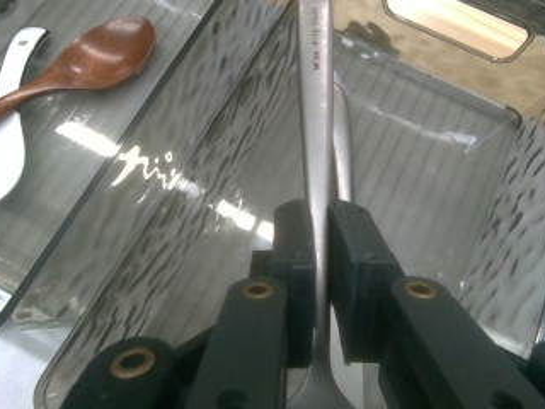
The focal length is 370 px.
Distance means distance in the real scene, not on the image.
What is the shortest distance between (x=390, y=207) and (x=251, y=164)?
0.294 feet

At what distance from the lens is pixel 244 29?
0.724ft

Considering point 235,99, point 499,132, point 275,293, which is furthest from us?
point 499,132

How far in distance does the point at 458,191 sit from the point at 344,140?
0.260 feet

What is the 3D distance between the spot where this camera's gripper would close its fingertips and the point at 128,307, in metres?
0.10

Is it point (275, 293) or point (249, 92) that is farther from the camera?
point (249, 92)

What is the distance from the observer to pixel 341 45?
0.841ft

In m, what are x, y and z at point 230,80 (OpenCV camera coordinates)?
(-0.026, -0.078, 0.236)

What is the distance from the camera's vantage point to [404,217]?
223mm

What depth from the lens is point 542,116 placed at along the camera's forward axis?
0.21 metres

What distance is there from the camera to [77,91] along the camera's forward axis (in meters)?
0.24

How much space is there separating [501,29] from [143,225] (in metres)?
0.21

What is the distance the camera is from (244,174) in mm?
228

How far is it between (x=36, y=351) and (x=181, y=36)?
21.1cm

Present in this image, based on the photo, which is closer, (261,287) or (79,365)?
(261,287)

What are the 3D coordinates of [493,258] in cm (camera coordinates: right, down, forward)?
(11.9, 2.9, 19.4)

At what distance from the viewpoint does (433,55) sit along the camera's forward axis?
23.6cm

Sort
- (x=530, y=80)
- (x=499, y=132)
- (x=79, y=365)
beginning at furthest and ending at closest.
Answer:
(x=499, y=132) → (x=530, y=80) → (x=79, y=365)

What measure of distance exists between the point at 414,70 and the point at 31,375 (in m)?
0.29

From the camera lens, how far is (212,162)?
0.586ft

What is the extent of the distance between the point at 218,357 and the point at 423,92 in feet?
0.80

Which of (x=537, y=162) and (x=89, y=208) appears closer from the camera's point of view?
(x=89, y=208)

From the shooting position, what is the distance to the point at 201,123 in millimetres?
223

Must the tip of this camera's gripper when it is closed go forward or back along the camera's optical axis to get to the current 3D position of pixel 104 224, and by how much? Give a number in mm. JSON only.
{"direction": "forward", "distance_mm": 57}

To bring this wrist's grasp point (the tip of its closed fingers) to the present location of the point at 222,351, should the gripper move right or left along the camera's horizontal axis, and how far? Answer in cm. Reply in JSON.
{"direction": "left", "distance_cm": 2.0}

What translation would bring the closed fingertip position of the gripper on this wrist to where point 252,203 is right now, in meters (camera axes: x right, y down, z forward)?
(-0.024, -0.007, 0.111)

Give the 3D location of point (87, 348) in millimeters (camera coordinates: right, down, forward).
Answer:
(-71, 55, 144)
